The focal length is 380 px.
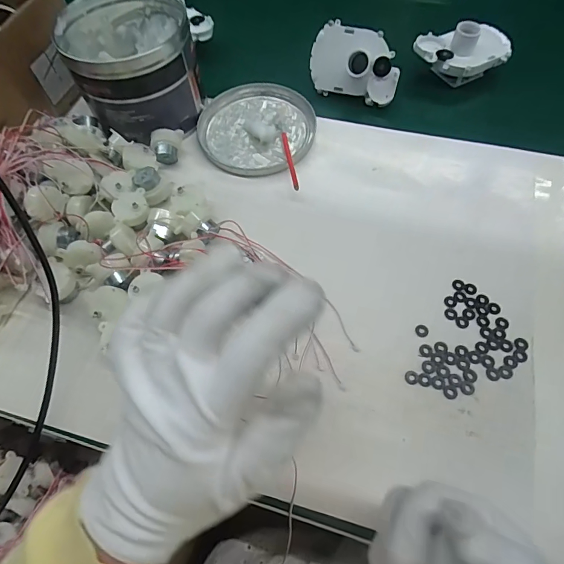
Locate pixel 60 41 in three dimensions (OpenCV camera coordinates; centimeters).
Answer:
(-22.0, -23.8, 38.1)

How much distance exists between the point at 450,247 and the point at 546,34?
2.160 ft

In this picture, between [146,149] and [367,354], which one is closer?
[367,354]

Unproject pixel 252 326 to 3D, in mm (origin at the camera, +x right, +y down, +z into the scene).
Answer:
(-13, 20, 173)

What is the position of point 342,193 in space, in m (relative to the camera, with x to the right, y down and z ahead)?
(0.062, -0.091, 0.395)

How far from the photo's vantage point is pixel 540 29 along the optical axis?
0.722 metres

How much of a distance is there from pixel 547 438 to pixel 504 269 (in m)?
0.141

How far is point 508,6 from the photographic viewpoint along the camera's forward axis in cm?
73.7

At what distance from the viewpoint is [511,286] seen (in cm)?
33.7

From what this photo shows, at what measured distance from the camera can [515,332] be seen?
1.035ft

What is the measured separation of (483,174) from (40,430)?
45.1cm

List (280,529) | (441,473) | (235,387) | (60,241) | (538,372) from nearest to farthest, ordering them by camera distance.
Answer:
1. (235,387)
2. (441,473)
3. (538,372)
4. (60,241)
5. (280,529)

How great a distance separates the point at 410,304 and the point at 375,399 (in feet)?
0.296

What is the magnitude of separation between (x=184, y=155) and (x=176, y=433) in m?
0.327

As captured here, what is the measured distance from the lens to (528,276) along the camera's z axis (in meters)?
0.341

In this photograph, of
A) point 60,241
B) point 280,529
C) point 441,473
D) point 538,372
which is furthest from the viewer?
point 280,529

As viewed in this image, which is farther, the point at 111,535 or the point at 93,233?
the point at 93,233

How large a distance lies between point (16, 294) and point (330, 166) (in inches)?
12.92

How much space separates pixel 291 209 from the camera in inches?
15.20

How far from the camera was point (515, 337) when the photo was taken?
31.4cm

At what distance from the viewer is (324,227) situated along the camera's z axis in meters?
0.379

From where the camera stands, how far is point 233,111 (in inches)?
18.01

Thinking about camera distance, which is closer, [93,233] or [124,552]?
[124,552]
